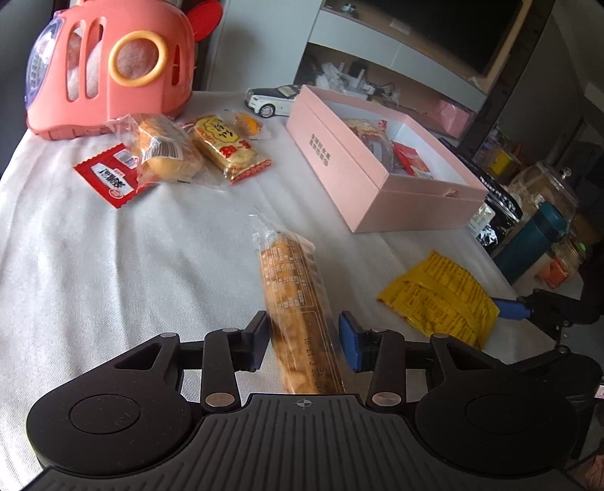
[request] The spot at (323, 300) and the spot at (116, 428): which is further from the camera?
[reply] The spot at (323, 300).
[request] which one closer to camera, the spot at (374, 99) or the spot at (287, 323)?
[reply] The spot at (287, 323).
[request] Range to the spot at (296, 241)?
[reply] About 6.2 inches.
[request] Which is farther out, the spot at (286, 34) or the spot at (64, 306)?
[reply] The spot at (286, 34).
[request] Calculate the distance from the spot at (116, 428) to the spot at (374, 99).
[reply] About 82.0 inches.
